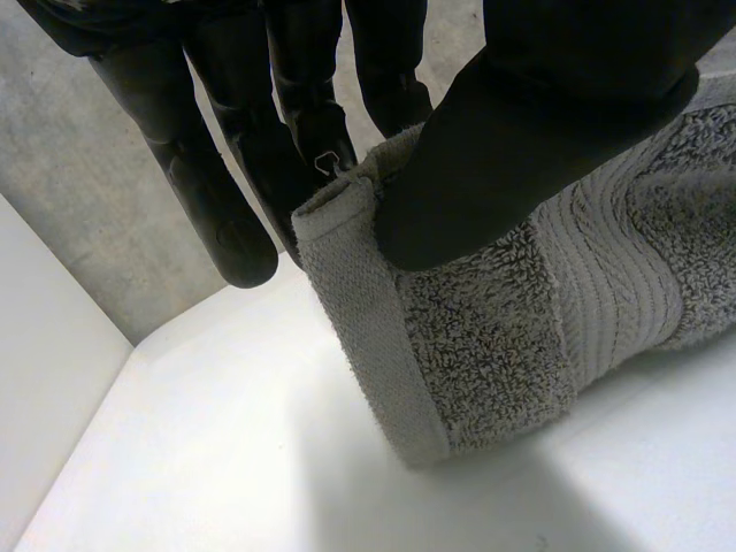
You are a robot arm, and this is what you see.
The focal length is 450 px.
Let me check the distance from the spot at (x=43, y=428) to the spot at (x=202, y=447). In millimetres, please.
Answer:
Estimated: 224 mm.
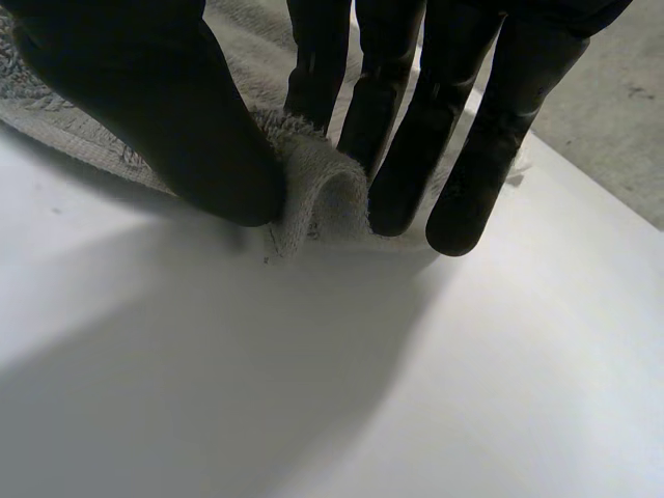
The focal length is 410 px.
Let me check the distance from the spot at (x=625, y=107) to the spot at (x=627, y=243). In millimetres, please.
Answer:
Estimated: 197 mm.
